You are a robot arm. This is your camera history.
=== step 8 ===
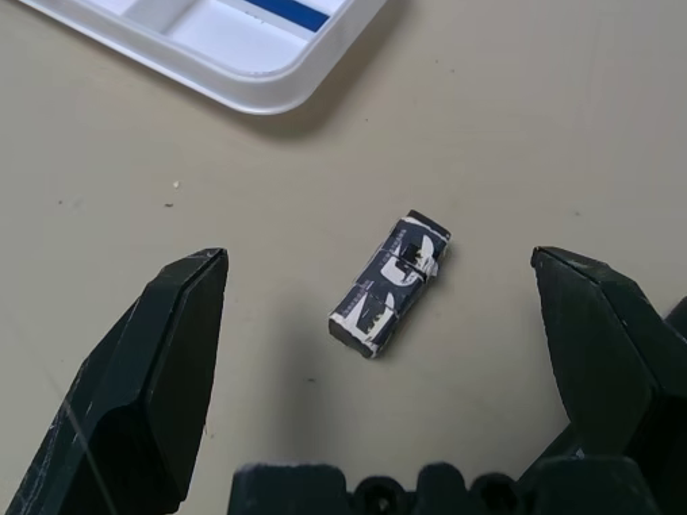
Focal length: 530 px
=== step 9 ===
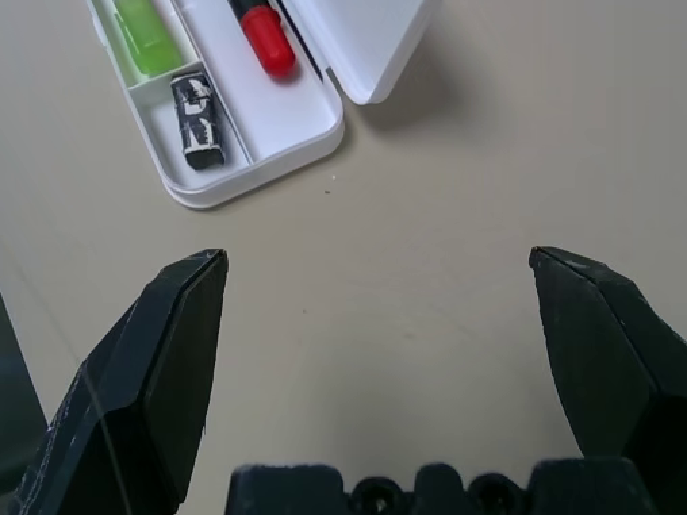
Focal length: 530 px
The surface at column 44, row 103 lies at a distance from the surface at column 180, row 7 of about 3 in.
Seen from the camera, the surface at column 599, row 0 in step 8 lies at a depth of 8 in.
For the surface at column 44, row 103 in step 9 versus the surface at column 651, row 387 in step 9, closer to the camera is the surface at column 651, row 387 in step 9.
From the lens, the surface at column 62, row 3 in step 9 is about 10 in away.
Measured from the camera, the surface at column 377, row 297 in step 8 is 6 in away.
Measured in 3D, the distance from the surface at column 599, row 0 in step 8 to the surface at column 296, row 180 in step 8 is 5 in.
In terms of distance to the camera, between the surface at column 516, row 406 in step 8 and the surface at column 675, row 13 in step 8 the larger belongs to the surface at column 675, row 13 in step 8.
